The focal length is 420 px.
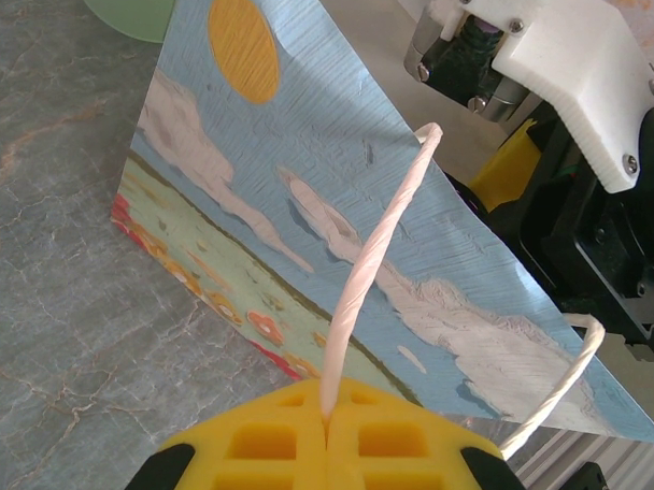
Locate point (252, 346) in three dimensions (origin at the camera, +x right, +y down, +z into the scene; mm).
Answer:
(-61, 83, 345)

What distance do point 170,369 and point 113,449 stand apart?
2.43 inches

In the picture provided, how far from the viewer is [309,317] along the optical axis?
0.679ft

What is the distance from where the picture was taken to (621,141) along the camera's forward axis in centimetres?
11.9

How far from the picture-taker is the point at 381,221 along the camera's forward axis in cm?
8.3

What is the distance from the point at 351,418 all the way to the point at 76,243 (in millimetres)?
293

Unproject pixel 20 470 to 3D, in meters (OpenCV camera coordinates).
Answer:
(-0.188, 0.138, 0.255)

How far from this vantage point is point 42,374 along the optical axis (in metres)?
0.271

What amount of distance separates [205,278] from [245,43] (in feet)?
0.626

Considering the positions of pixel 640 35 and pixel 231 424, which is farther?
pixel 640 35

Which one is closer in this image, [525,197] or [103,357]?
[525,197]

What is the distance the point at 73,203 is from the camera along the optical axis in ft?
0.996

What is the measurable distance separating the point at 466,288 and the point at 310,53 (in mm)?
75

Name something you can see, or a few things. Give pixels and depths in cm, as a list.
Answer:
- paper bag [303,199]: 13.0 cm

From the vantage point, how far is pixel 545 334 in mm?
118

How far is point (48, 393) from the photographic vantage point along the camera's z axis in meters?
0.271

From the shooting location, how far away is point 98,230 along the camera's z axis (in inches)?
12.11

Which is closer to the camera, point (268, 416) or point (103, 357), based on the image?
point (268, 416)
